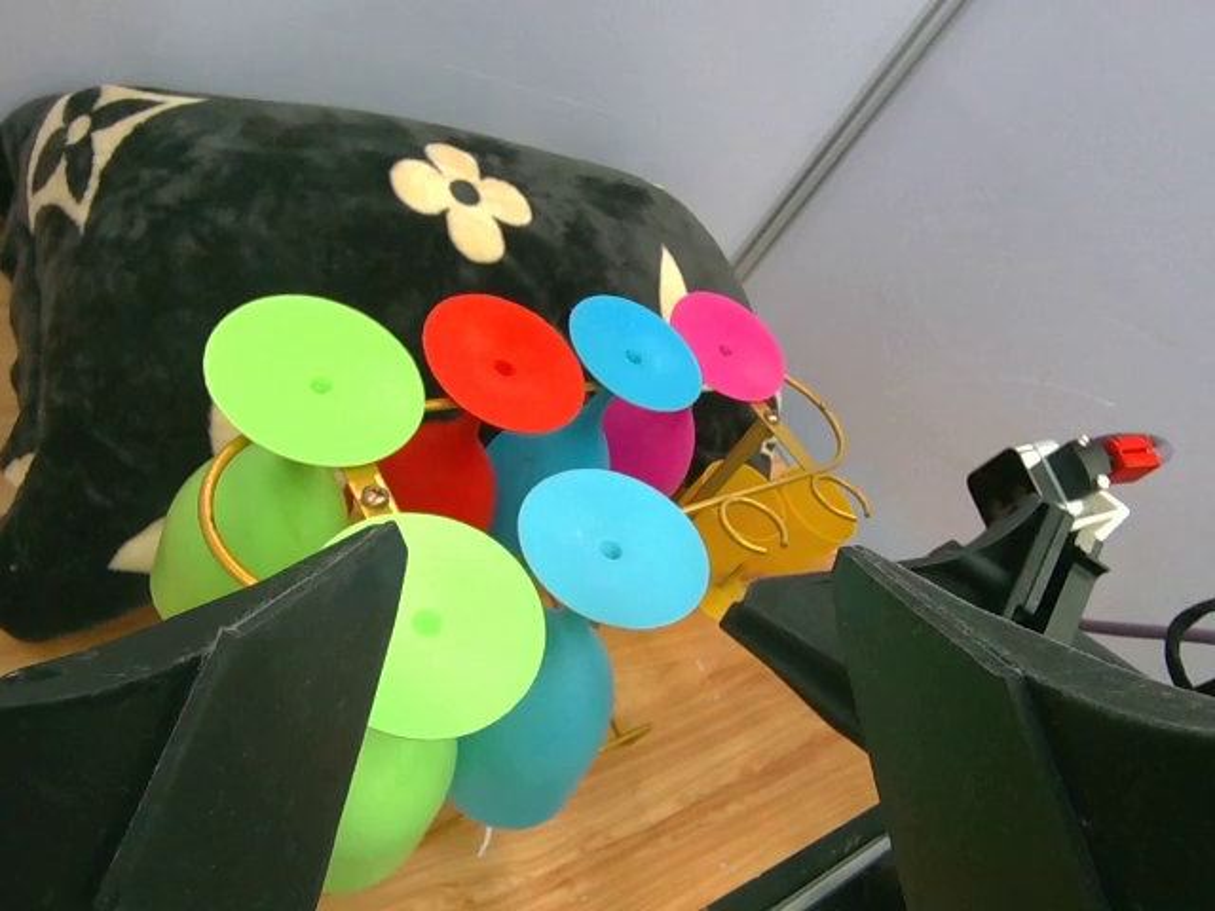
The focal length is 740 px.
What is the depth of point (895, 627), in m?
0.116
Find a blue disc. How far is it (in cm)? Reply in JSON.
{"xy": [642, 361], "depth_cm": 37.1}
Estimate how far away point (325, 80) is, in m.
0.643
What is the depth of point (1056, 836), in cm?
7.2
